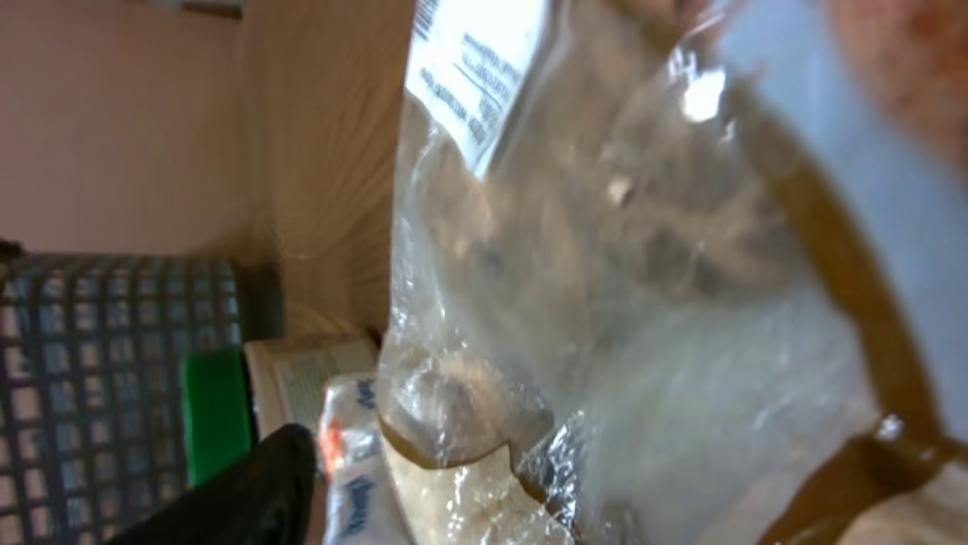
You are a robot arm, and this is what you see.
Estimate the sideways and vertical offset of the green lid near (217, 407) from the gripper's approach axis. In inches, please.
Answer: Left by 4.6 in / down by 2.9 in.
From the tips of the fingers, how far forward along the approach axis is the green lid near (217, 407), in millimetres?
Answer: 99 mm.
